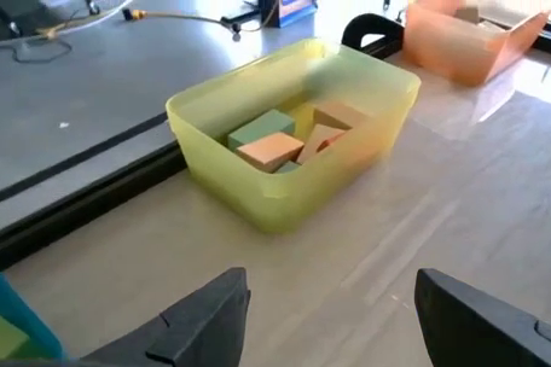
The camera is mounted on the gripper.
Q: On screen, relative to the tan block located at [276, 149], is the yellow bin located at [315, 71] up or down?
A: up
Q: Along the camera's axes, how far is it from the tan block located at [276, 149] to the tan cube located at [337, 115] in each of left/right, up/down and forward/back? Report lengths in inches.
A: 2.3 right, then 1.7 up, then 2.0 forward
